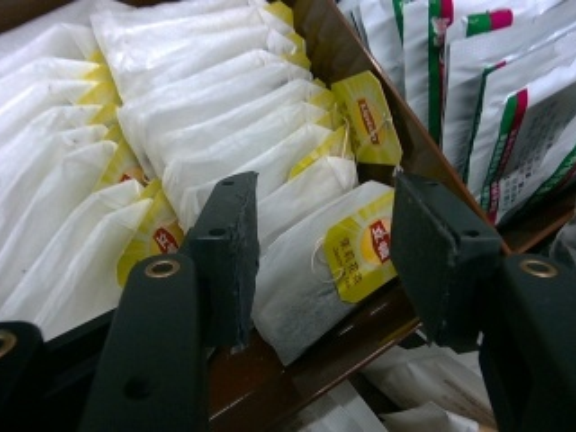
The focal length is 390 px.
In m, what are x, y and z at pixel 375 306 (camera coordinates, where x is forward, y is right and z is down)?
(0.126, 0.028, 0.029)

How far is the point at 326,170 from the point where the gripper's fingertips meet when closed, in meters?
0.015

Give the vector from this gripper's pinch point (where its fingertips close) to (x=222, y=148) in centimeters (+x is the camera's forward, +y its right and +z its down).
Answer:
(0.1, -2.6, -1.4)

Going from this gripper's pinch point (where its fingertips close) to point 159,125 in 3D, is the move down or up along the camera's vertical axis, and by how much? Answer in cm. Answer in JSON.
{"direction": "up", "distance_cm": 2.0}

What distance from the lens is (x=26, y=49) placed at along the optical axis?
10.9 cm

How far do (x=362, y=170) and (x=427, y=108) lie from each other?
28 millimetres

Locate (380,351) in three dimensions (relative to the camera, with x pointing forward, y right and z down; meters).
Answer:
(0.085, 0.020, 0.030)

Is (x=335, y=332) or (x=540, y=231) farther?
(x=335, y=332)

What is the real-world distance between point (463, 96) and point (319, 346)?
0.274 ft

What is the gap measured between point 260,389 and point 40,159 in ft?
0.287

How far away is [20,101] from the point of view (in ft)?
0.347

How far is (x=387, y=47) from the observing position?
4.48 inches

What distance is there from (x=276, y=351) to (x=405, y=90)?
87mm

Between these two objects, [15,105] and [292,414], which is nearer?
[292,414]

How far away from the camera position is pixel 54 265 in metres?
0.098

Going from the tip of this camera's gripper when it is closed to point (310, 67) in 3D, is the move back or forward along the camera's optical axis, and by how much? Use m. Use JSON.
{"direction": "forward", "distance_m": 0.025}

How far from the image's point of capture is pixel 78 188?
0.344 ft

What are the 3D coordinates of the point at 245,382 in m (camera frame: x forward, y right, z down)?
(0.120, -0.013, 0.051)

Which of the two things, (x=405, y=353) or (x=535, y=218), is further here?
(x=535, y=218)

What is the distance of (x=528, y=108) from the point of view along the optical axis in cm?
10.7

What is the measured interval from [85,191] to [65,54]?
4.2 centimetres

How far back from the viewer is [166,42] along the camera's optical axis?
4.52 inches

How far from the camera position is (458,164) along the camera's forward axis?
0.394 feet

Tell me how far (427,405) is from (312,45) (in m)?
0.110

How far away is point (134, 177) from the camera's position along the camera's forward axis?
0.114 m
